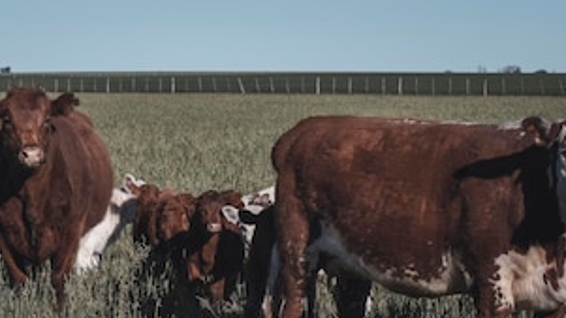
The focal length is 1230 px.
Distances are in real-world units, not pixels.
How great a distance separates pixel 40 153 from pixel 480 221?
3.57 metres

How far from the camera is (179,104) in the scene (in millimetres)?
59934

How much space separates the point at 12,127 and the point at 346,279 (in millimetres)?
2913

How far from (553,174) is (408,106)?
47031 millimetres

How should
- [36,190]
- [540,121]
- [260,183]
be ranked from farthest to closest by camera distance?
[260,183] → [36,190] → [540,121]

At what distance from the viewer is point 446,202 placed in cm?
729

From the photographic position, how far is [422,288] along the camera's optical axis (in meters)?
7.47

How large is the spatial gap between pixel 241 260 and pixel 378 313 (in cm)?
158

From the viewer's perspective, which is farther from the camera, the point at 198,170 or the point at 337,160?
the point at 198,170

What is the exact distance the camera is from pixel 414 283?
745cm

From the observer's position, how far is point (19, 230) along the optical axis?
970 cm

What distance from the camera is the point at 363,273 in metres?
7.68

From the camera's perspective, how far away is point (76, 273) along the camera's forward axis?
10573mm

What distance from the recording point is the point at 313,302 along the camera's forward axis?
8650 millimetres

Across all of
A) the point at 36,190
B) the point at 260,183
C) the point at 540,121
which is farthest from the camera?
the point at 260,183

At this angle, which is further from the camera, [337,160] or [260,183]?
[260,183]

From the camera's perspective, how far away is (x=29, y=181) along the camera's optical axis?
31.5 feet

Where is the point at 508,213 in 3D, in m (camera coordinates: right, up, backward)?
(1.29, -0.31, -7.07)

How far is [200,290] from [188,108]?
4399 centimetres

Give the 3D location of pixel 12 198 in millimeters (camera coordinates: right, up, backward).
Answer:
(-2139, -310, -9643)

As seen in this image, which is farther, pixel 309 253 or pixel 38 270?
pixel 38 270

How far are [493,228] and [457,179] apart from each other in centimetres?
39

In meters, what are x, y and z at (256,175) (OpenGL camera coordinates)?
(-0.41, -0.27, -19.29)
